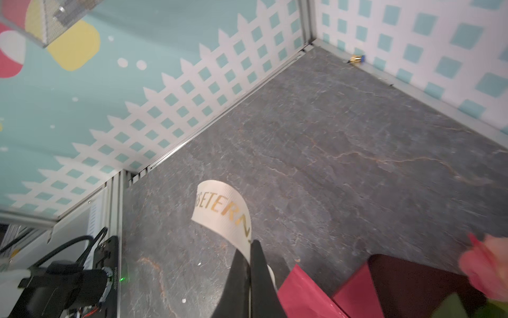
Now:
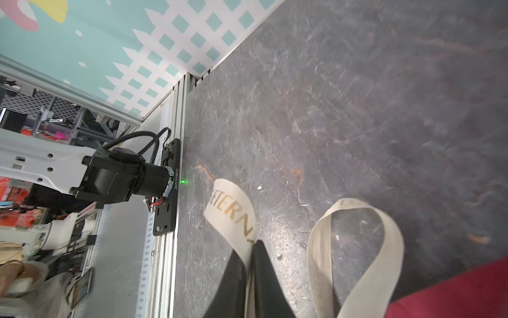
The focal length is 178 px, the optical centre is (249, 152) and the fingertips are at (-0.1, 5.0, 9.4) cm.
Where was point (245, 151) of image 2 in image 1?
[186, 237]
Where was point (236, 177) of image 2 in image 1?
[180, 260]
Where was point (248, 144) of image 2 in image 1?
[187, 231]
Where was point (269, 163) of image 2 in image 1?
[205, 243]
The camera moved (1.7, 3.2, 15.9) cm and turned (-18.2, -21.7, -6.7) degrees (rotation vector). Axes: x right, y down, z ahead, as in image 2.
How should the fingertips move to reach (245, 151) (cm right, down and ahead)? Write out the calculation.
Same point in image 1: (186, 237)
Lens distortion: small, but non-square pixels can throw off triangulation
Estimated depth ≈ 28.4 cm
Right of the camera ≈ -0.7 cm
Down from the camera ≈ 0.0 cm
From the fingertips = (right, down, depth) − fingertips = (-0.7, 0.0, 28.4) − (-0.1, 5.0, 9.4) = (-0.6, -5.0, 19.0) cm
Between the fingers? no
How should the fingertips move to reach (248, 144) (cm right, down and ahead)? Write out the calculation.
Same point in image 1: (187, 231)
Lens distortion: small, but non-square pixels can throw off triangulation
Estimated depth ≈ 28.6 cm
Right of the camera ≈ -0.3 cm
Down from the camera ≈ -1.1 cm
From the fingertips = (right, down, depth) − fingertips = (-0.3, -1.1, 28.6) − (-0.1, 5.0, 9.4) = (-0.2, -6.1, 19.2) cm
Between the fingers? no
